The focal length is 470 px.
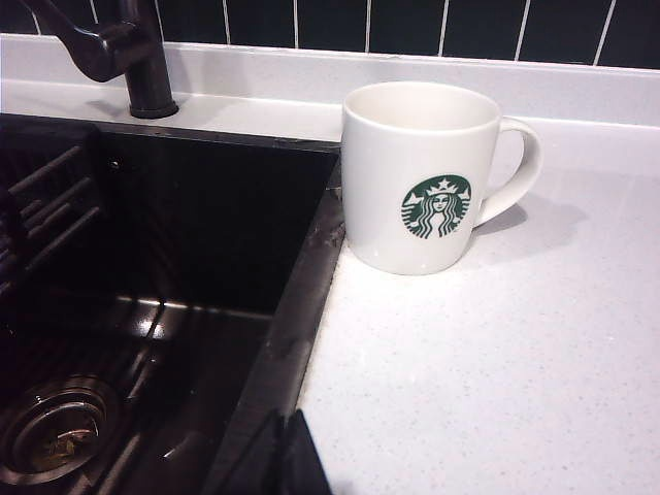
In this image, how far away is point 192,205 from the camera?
46.1cm

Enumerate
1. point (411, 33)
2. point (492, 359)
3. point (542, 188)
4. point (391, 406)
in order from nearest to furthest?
point (391, 406) → point (492, 359) → point (542, 188) → point (411, 33)

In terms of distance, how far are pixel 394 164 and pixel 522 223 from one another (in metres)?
0.141

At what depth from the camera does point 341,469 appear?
0.592ft

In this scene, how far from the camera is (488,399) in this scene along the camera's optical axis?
208 millimetres

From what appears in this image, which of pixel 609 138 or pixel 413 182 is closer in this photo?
pixel 413 182

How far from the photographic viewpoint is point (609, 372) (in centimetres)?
22.1

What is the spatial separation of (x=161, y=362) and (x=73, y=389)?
3.16 inches

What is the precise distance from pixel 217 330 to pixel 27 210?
21.7 cm

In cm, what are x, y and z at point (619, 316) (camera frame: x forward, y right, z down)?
(25.3, 15.2, 3.8)

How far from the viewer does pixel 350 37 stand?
0.502m

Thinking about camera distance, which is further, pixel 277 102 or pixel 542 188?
pixel 277 102

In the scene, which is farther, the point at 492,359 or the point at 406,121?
the point at 406,121

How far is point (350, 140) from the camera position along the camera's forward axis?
10.02 inches

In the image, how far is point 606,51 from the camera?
469 mm

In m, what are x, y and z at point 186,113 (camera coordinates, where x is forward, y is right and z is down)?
(0.503, -0.160, -0.141)

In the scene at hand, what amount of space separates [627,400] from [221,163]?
354 mm

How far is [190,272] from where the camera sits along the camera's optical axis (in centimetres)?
50.6

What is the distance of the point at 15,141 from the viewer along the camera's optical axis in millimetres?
429

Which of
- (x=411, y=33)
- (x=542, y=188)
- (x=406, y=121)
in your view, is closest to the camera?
(x=406, y=121)

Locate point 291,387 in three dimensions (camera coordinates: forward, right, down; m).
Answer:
(0.206, -0.020, 0.062)

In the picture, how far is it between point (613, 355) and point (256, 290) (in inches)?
13.91

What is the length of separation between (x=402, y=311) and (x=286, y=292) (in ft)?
0.213
